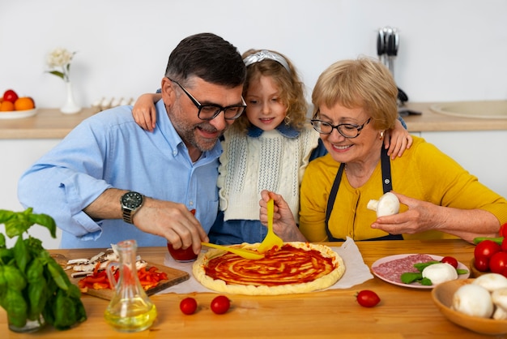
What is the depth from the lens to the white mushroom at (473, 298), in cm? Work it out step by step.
Opposite edges: (452, 304), (493, 304)
Physical size parallel to the image plane ≈ 8.7 cm
Size in pixels = 493 - 452 = 41 px
Focal length ≈ 640 px
Distance = focal length * physical size / size in pixels = 640 * 8.7 / 41 = 135.8 cm
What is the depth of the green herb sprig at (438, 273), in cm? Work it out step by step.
Opposite edges: (400, 279), (468, 271)
Physical size parallel to the image plane ≈ 17.8 cm
Size in pixels = sqrt((468 - 400)^2 + (279 - 271)^2) = 68 px
Distance = focal length * physical size / size in pixels = 640 * 17.8 / 68 = 167.5 cm
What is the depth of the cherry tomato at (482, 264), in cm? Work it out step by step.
Opposite edges: (473, 264), (489, 264)
Physical size parallel to the image plane ≈ 4.0 cm
Size in pixels = 489 - 473 = 16 px
Distance = focal length * physical size / size in pixels = 640 * 4.0 / 16 = 160.0 cm
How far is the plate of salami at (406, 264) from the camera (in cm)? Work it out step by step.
Opposite edges: (371, 271), (470, 271)
Physical size parallel to the image plane ≈ 27.5 cm
Size in pixels = 470 - 371 = 99 px
Distance = focal length * physical size / size in pixels = 640 * 27.5 / 99 = 177.8 cm
